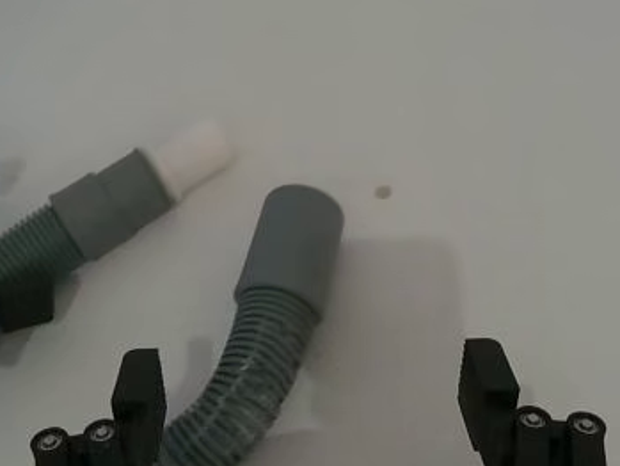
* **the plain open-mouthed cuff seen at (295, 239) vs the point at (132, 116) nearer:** the plain open-mouthed cuff seen at (295, 239)
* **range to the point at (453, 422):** 19.0 cm
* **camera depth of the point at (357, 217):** 23.3 cm
